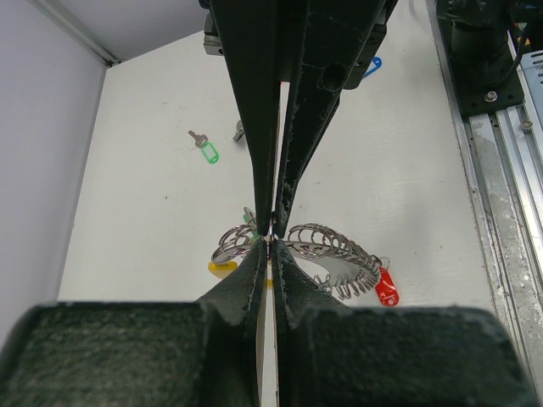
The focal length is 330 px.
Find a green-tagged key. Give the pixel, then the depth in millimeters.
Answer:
(204,150), 593 millimeters

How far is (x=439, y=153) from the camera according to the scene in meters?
0.426

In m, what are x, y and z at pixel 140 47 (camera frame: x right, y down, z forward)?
(-0.327, -0.396, 0.821)

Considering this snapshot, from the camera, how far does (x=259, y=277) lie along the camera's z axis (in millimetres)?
109

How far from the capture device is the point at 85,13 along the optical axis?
73.6 cm

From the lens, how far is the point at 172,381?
3.7cm

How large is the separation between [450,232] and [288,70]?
35.6 centimetres

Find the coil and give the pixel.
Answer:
[335, 253]

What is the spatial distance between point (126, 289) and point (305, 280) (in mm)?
544

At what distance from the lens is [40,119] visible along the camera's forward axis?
0.671 meters

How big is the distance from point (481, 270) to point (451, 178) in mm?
116

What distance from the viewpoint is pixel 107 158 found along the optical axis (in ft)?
2.289

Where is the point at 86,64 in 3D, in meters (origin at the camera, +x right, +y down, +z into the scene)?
(-0.446, -0.343, 0.794)

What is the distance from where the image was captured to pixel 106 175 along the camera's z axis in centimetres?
68.2

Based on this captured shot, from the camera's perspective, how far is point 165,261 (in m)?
0.548

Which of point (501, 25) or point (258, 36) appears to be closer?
point (258, 36)

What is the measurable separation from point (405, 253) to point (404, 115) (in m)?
0.195

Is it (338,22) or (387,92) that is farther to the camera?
(387,92)

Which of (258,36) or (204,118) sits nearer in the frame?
(258,36)
